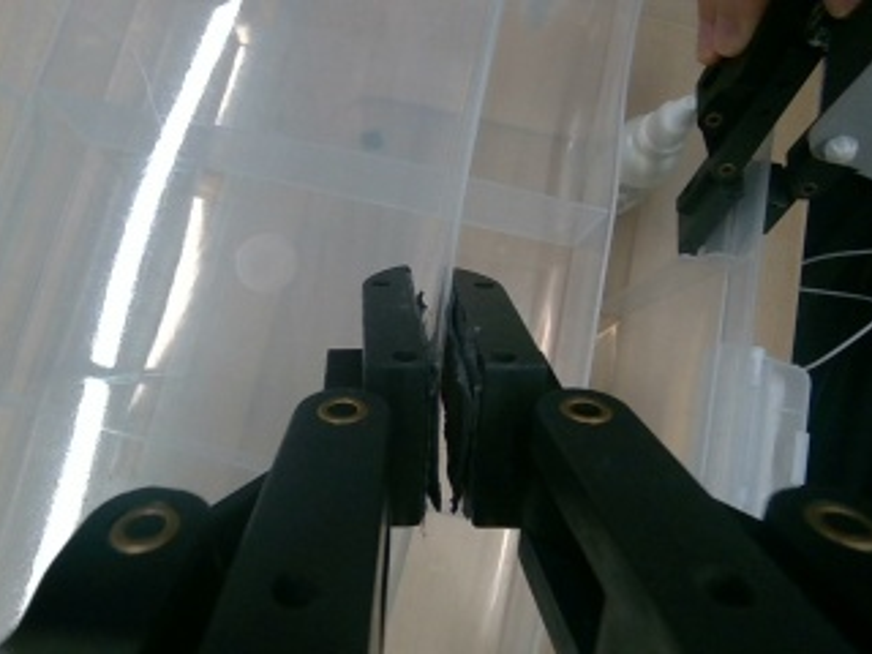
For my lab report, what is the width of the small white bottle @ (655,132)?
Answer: 2.6 cm, roughly.
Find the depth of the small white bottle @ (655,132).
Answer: Depth: 24.7 cm.
